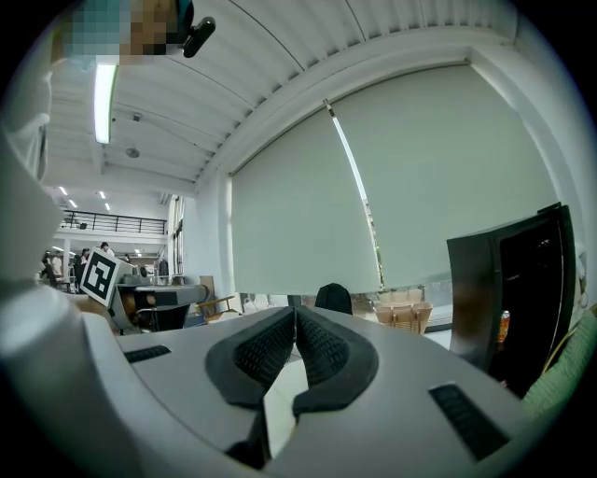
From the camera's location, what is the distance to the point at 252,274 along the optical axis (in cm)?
153.2

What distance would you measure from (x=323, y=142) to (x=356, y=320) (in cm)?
139.7

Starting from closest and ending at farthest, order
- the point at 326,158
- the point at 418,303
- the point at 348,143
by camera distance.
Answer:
the point at 418,303 → the point at 348,143 → the point at 326,158

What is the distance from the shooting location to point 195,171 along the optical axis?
2.02 metres

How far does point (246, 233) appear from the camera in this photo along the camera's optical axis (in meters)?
1.64

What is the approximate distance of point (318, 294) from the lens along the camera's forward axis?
996 mm

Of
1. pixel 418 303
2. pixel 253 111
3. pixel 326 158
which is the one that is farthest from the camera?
pixel 253 111

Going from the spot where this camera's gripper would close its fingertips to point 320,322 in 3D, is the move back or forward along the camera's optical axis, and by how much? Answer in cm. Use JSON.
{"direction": "back", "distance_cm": 2.9}

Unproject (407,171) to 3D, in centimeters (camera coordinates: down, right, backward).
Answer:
(-42.7, 72.3, -75.1)

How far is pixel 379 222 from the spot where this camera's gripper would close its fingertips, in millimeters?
935

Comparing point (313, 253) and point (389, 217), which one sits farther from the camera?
point (313, 253)

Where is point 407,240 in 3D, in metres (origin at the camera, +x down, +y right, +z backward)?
(0.032, 0.676, -0.748)

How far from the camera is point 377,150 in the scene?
86.4 centimetres

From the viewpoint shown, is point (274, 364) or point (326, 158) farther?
point (326, 158)

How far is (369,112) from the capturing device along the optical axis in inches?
34.62

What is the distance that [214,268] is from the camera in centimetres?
172.6

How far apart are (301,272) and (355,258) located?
18.72 inches

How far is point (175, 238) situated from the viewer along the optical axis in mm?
4562

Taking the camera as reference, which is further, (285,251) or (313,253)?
(285,251)

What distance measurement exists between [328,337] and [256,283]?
5.205 feet

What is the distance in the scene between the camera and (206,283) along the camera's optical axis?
1.88m

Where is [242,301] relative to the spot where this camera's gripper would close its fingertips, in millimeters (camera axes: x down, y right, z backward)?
(772, -705, -1489)

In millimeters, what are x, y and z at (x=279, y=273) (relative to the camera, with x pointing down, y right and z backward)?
(366, -189, -1326)

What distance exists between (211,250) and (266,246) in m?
0.98

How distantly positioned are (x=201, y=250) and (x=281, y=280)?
164.1 cm

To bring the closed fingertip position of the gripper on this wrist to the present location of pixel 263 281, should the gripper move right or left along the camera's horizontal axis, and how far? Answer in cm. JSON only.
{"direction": "left", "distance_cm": 37.0}

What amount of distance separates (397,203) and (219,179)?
2196mm
